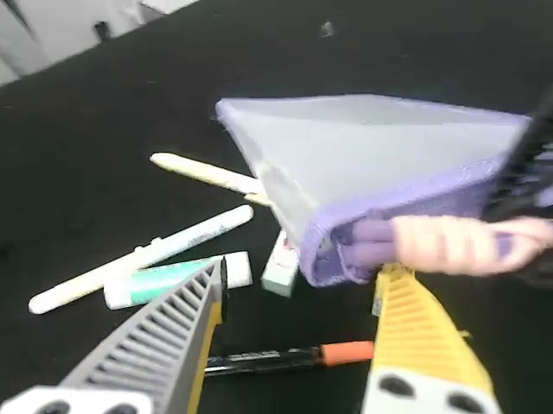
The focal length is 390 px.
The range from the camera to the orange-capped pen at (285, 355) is 21 centimeters.
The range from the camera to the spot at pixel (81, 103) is 40 centimeters.
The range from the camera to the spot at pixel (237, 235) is 28 centimeters.
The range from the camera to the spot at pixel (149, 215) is 30 centimeters.
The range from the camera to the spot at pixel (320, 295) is 24 centimeters.
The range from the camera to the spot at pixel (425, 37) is 43 centimeters.
